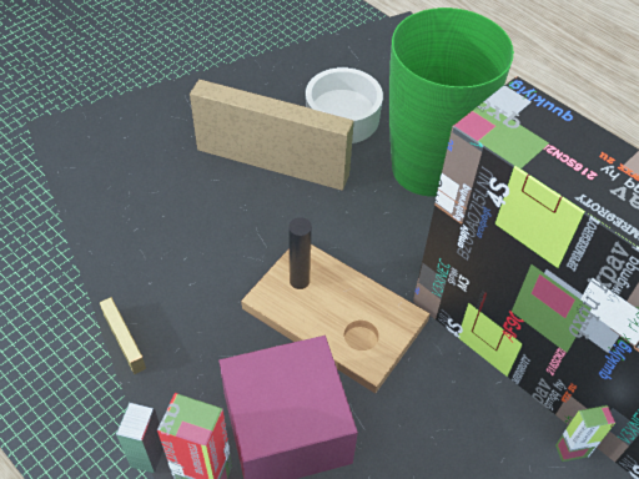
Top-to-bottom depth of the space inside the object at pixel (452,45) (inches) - 5 inches
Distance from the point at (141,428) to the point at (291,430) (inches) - 4 inches
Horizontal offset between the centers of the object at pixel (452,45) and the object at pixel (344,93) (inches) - 4 inches
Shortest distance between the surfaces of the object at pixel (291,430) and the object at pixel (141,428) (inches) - 2 inches
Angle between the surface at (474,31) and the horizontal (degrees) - 88 degrees
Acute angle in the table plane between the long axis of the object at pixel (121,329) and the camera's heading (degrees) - 33 degrees
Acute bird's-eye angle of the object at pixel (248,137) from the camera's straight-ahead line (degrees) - 73 degrees
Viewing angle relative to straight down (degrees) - 37 degrees
